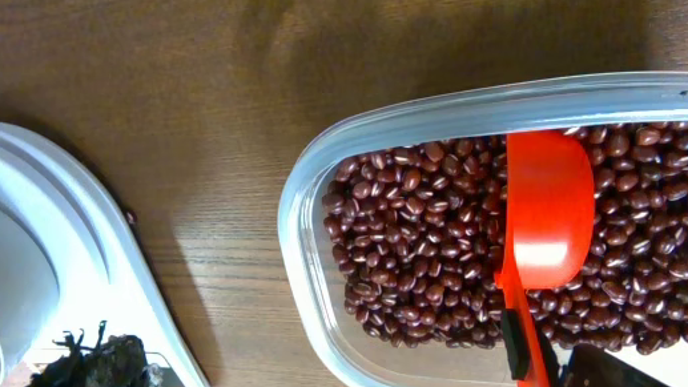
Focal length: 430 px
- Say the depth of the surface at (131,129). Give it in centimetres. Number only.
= 24.8
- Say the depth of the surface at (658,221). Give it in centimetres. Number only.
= 13.7
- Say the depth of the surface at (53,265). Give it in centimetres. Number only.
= 25.3
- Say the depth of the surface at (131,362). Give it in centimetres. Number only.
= 8.9
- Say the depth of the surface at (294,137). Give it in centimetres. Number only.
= 21.9
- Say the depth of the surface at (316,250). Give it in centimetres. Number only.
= 16.0
